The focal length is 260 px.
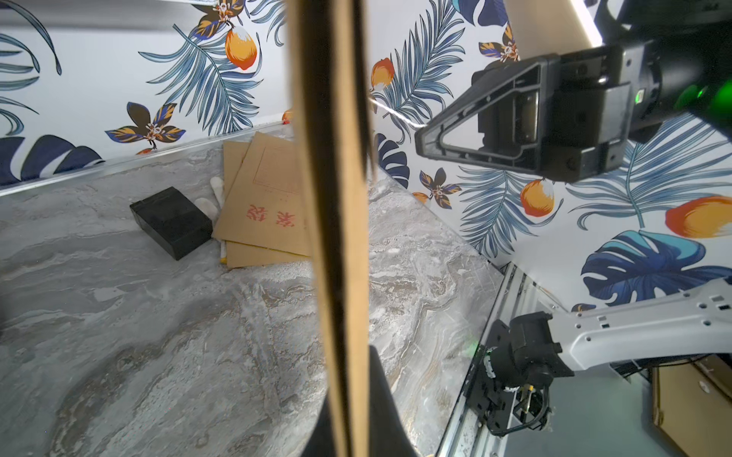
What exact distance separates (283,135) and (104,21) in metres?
0.38

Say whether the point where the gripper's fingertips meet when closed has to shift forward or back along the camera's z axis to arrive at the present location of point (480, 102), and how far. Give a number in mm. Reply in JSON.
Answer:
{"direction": "forward", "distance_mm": 67}

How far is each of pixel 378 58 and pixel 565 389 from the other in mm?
863

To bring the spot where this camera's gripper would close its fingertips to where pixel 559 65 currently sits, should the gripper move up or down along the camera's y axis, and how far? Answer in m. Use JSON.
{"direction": "up", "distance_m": 0.137}

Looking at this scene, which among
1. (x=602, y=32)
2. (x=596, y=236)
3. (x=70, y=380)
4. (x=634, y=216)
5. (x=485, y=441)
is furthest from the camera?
(x=596, y=236)

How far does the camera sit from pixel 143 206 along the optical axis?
410 millimetres

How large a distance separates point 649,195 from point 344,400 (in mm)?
712

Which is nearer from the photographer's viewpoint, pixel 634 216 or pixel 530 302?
pixel 634 216

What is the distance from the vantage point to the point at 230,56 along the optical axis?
0.54 metres

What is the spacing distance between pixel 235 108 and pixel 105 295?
0.44m

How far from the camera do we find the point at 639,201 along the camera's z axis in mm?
507

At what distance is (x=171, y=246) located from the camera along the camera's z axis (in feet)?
1.30

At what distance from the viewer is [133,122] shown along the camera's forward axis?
487 millimetres

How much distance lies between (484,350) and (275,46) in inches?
29.95

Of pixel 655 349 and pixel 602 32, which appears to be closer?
pixel 602 32

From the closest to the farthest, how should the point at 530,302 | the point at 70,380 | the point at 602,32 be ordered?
the point at 602,32 < the point at 70,380 < the point at 530,302

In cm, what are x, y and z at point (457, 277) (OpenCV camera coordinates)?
(23.2, 13.7, 61.0)

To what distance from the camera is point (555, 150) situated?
0.548ft

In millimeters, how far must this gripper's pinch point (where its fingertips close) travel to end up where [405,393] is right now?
392

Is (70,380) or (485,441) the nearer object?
(70,380)

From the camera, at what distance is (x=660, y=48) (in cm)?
16.3

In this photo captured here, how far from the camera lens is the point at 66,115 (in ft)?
1.35

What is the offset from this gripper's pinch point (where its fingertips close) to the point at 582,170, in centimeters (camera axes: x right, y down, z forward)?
(13.7, -7.7, 6.3)

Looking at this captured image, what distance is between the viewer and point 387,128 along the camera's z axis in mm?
800

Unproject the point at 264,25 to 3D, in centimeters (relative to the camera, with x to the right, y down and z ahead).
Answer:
(-20.3, -37.8, 54.2)

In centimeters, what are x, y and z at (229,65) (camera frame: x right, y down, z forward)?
(-27.9, -30.0, 54.4)

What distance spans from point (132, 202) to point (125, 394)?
292 millimetres
